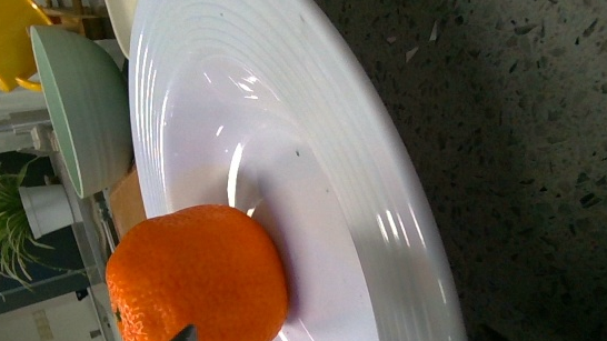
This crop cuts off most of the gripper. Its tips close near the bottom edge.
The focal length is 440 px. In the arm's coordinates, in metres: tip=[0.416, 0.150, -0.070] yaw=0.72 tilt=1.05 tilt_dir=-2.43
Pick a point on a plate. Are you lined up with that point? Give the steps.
Plate: pixel (259, 117)
Going straight down, the gripper lands at: (434, 292)
Offset right in the image ≈ -0.080 m
Offset up in the image ≈ 0.028 m
Image right, in the arm's axes = (cos(yaw), sin(yaw)) = (cos(0.72), sin(0.72)) = (0.752, 0.659)
Image up, in the arm's axes = (-sin(yaw), cos(yaw)) = (-0.659, 0.752)
Move = offset right × image right + offset up × image up = -0.080 × (0.752, 0.659) + 0.028 × (-0.659, 0.752) = (-0.079, -0.032) m
Target = tip + move = (0.416, 0.150) + (-0.079, -0.032) = (0.337, 0.118) m
Length of the move = √((-0.079)² + (-0.032)²) = 0.085 m
Lined up (within 0.02 m)? 0.085 ≥ 0.02, so no
